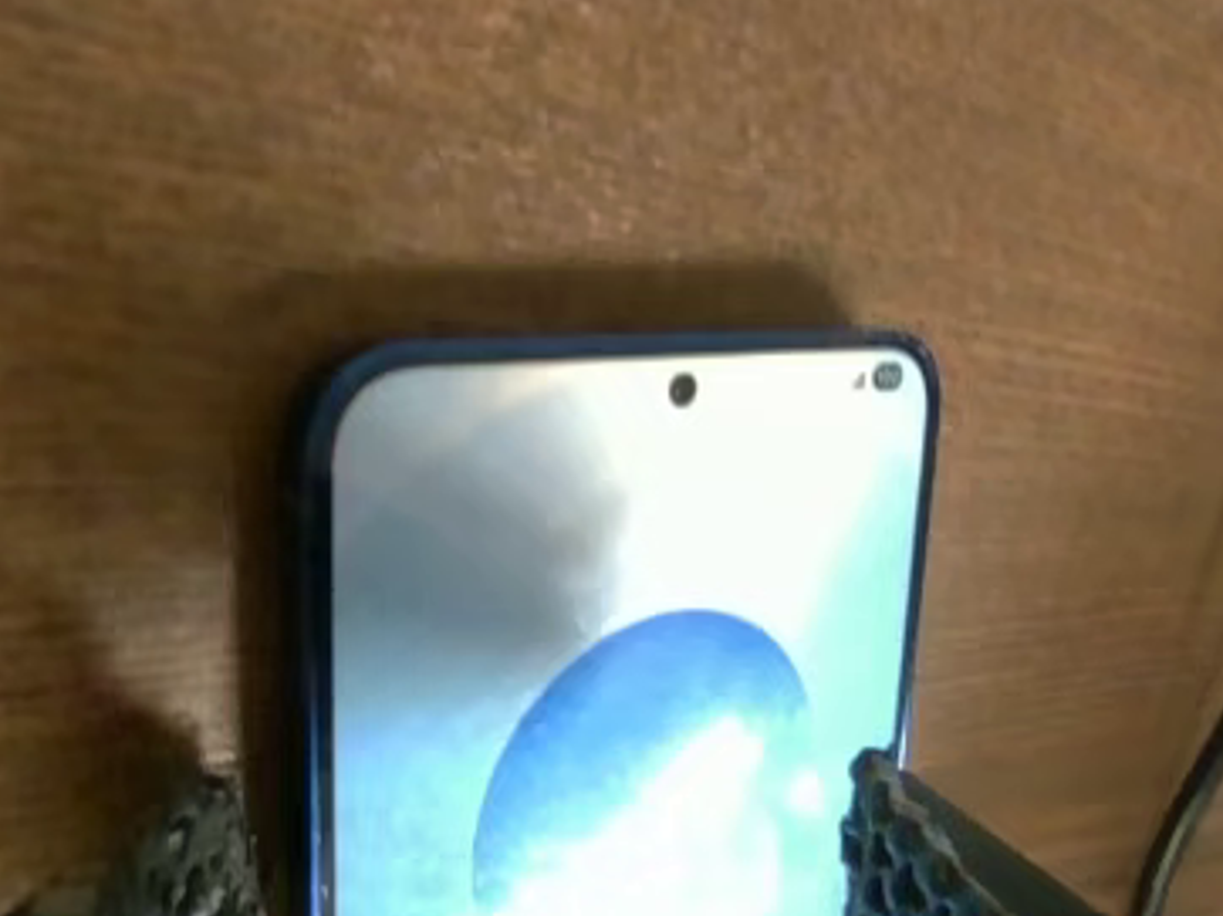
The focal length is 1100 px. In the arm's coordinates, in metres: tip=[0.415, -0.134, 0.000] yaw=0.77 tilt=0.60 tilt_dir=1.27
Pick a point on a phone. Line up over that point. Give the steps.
Phone: at (619, 518)
Going straight down, the gripper lands at: (492, 787)
Error right in the picture: about 0.014 m
Error up in the picture: about 0.024 m
Picture right, in the arm's axes = (cos(yaw), sin(yaw)) = (cos(0.77), sin(0.77)) = (0.718, 0.696)
Picture up, in the arm's axes = (-sin(yaw), cos(yaw)) = (-0.696, 0.718)
Move = error right * picture right + error up * picture up = 0.014 * (0.718, 0.696) + 0.024 * (-0.696, 0.718) = (-0.007, 0.027) m
Target = tip + move = (0.415, -0.134) + (-0.007, 0.027) = (0.408, -0.107) m
Length of the move = sqrt((-0.007)^2 + 0.027^2) = 0.028 m
Already lined up (within 0.02 m)? 0.028 >= 0.02, so no
